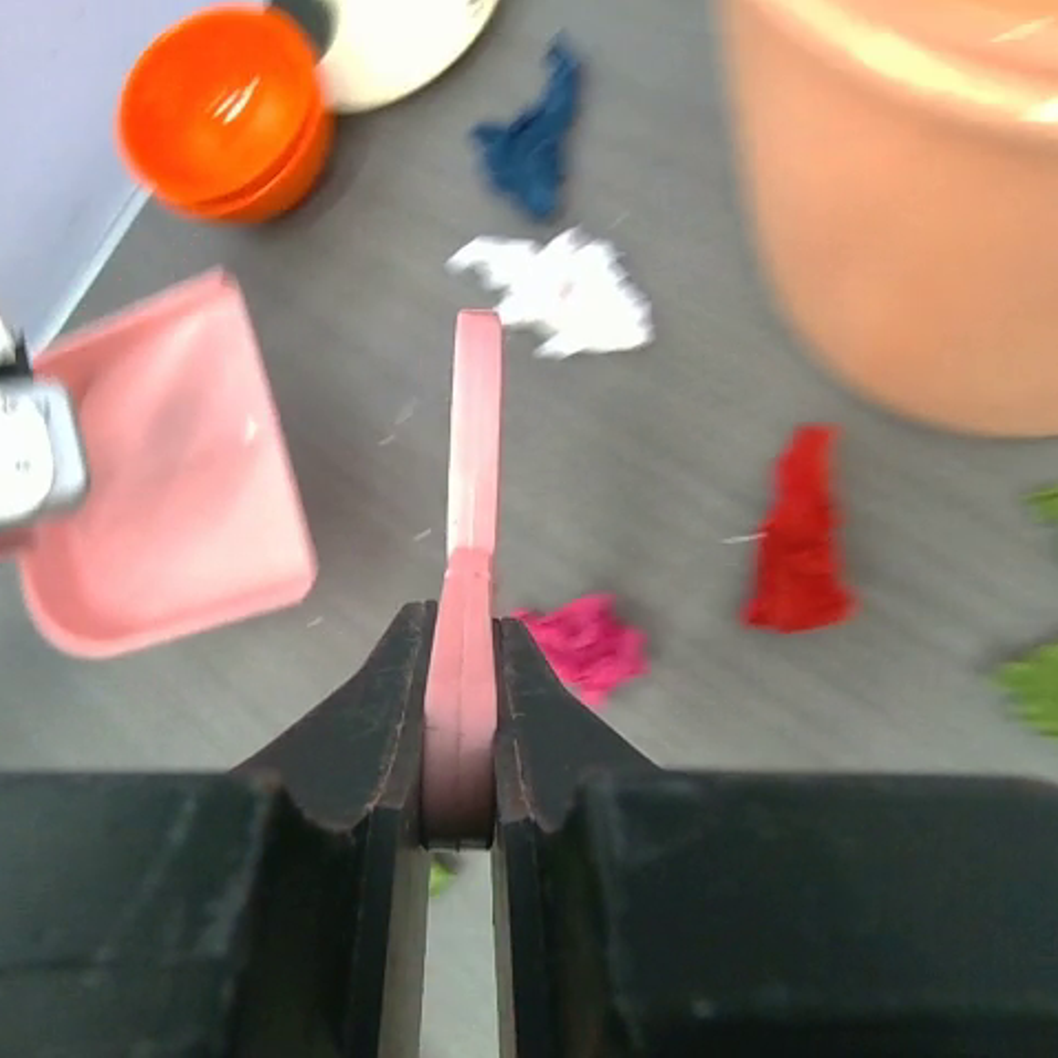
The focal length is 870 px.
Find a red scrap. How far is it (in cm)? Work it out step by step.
Location: (800, 588)
Opposite edges: (794, 632), (836, 431)
Size in pixels = sqrt((836 - 794)^2 + (632 - 431)^2) = 205 px
Physical size ≈ 9.1 cm
Distance from the camera = focal length * physical size / size in pixels = 870 * 9.1 / 205 = 38.6 cm
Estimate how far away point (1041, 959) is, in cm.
3.0
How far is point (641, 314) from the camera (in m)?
0.410
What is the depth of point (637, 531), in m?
0.400
